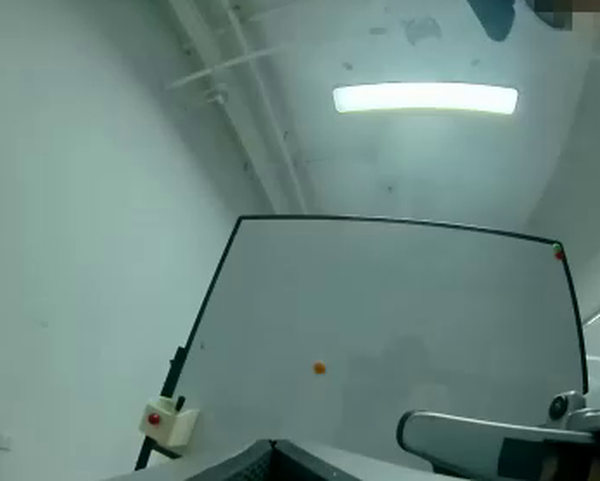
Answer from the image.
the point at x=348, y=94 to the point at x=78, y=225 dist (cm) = 185
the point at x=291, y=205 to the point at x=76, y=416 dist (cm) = 290
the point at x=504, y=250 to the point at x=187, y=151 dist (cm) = 219
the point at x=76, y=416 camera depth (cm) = 103
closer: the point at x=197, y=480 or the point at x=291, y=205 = point at x=197, y=480
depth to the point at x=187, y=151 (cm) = 210
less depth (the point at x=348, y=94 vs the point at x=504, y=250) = point at x=504, y=250
